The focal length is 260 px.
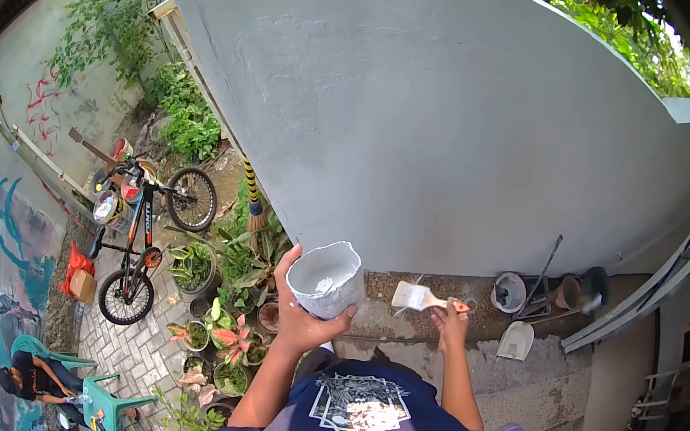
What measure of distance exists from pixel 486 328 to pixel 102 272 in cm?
309.6

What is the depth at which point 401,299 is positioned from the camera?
0.639m

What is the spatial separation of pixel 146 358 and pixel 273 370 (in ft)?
6.069

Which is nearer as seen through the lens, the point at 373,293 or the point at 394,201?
the point at 394,201

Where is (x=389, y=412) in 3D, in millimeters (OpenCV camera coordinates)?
(60, 245, 255)

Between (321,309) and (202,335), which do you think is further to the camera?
(202,335)

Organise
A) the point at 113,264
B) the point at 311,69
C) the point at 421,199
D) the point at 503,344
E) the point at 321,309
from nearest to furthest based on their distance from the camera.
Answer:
the point at 321,309
the point at 311,69
the point at 421,199
the point at 503,344
the point at 113,264

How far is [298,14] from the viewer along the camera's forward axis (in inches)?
13.95

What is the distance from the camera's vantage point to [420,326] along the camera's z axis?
1403 mm

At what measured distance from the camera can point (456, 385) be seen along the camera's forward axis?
0.415m

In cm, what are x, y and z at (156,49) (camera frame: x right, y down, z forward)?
(-218.3, -201.6, 199.3)

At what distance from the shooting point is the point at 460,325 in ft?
1.672

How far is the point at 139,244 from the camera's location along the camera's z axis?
5.464 ft

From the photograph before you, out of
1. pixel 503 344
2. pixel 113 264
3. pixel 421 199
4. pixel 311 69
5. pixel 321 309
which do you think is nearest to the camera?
pixel 321 309

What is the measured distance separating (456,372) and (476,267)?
110.4cm

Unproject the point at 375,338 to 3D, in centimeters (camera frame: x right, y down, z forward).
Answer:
(18.3, 70.5, 138.1)

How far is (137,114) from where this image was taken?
224.3 centimetres

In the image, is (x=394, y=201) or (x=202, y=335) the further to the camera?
(x=202, y=335)

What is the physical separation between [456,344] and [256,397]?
418 mm

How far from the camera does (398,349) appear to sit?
4.430 feet

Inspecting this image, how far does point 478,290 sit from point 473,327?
24.9cm

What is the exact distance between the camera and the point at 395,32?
37.3cm

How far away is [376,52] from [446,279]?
145.4 cm
